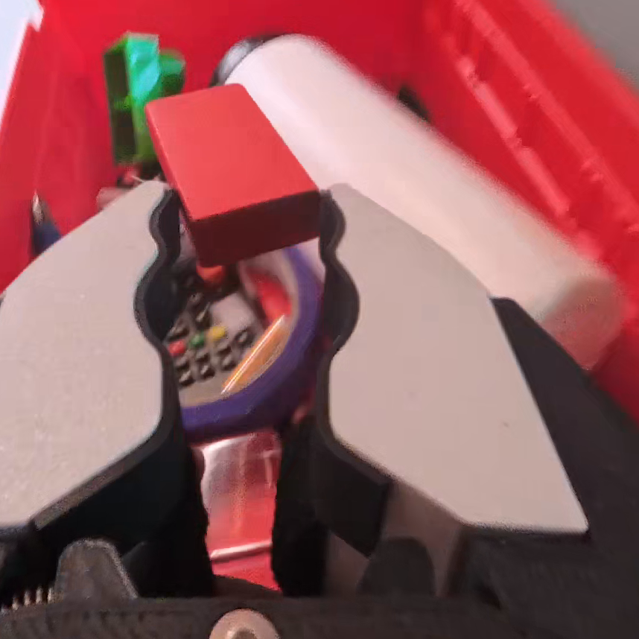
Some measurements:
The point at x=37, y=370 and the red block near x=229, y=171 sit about 74 millimeters from each other.
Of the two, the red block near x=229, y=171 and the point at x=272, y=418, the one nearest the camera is the red block near x=229, y=171.
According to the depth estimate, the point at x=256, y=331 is 247 millimeters from the camera.
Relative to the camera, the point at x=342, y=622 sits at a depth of 56 millimeters.
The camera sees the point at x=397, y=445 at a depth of 75 millimeters.
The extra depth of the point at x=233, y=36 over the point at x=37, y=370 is 239 millimeters.
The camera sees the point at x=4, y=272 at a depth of 194 millimeters.
